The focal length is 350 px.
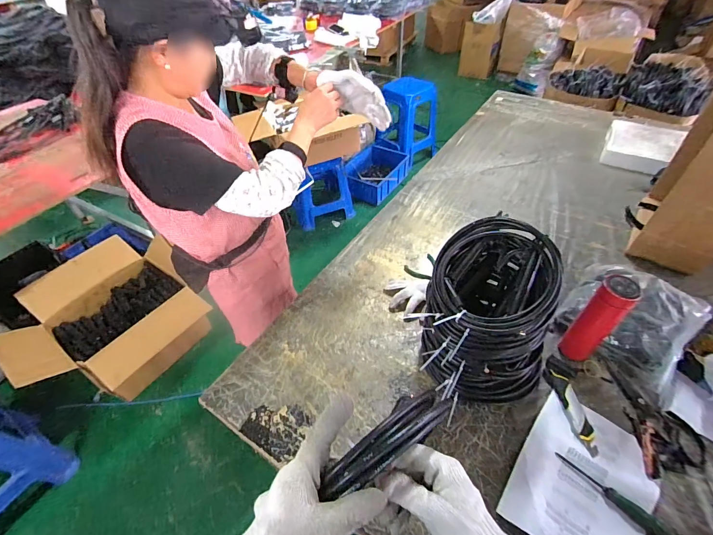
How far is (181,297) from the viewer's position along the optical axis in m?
1.568

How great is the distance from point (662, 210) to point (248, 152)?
123.0 cm

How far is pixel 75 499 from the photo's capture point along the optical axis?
131.6 centimetres

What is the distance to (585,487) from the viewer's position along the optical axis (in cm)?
65.3

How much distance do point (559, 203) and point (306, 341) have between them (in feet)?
3.269

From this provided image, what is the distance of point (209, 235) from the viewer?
823mm

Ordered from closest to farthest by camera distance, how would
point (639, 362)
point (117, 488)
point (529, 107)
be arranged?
point (639, 362) < point (117, 488) < point (529, 107)

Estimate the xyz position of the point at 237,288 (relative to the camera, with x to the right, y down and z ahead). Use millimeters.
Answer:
(-318, 55, 934)

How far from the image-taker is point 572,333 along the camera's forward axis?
83.0 cm

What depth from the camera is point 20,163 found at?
5.059 ft

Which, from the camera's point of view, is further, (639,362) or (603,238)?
(603,238)

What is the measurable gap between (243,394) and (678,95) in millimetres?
2817

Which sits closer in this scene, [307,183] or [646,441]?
[646,441]

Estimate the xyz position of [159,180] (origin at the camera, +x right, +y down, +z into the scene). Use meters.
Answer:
(-0.410, -0.181, 0.726)

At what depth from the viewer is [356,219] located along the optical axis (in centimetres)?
250.1

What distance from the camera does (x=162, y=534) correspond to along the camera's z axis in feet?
3.993

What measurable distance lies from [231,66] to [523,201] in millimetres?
1030

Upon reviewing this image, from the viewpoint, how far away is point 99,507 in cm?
130.2

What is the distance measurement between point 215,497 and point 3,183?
155.4 centimetres

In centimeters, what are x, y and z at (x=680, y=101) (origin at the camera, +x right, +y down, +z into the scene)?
(188.6, -96.8, 208.0)

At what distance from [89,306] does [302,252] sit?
1.179 meters

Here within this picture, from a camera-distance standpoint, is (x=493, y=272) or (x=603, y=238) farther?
(x=603, y=238)

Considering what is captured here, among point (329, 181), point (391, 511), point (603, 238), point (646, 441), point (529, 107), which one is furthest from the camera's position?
point (329, 181)
